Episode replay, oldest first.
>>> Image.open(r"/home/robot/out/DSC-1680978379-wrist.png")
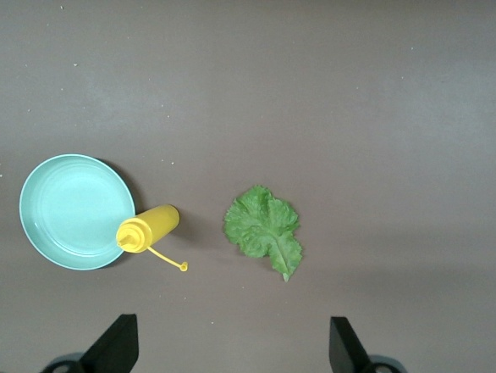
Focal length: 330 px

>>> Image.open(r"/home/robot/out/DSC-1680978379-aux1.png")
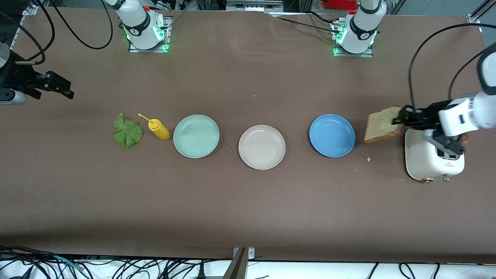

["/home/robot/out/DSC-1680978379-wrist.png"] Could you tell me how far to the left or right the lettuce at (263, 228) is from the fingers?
2.3 centimetres to the right, roughly.
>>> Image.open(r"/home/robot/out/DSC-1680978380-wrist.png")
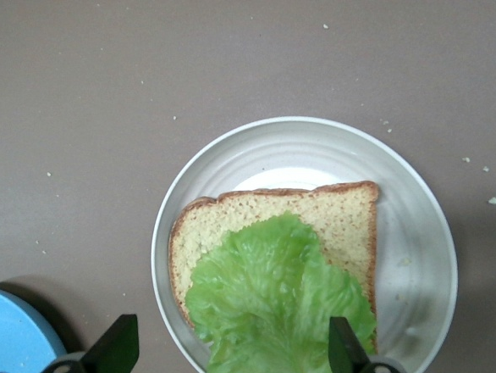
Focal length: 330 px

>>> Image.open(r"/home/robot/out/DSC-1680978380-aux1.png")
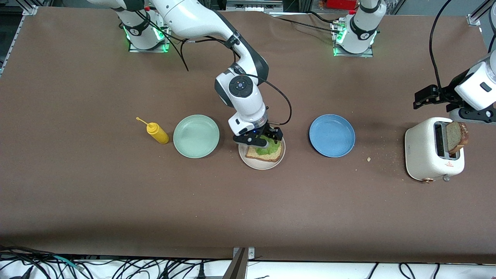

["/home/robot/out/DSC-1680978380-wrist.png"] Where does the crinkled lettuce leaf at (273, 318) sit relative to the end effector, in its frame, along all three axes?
1.9 centimetres to the right, 0.0 centimetres up and 0.6 centimetres forward, gripper frame.
